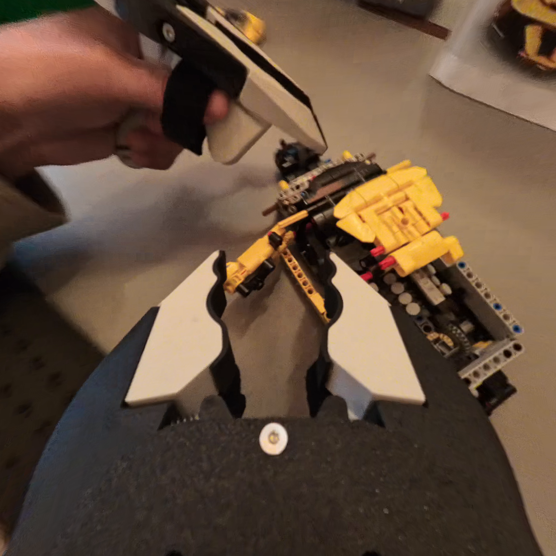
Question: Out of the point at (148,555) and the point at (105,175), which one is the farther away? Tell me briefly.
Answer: The point at (105,175) is farther.

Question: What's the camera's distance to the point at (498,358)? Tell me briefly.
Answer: That's 140 mm.

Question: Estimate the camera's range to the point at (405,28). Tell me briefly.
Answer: About 285 mm.

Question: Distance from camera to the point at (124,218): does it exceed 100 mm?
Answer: Yes.

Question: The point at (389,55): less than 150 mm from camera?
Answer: No.

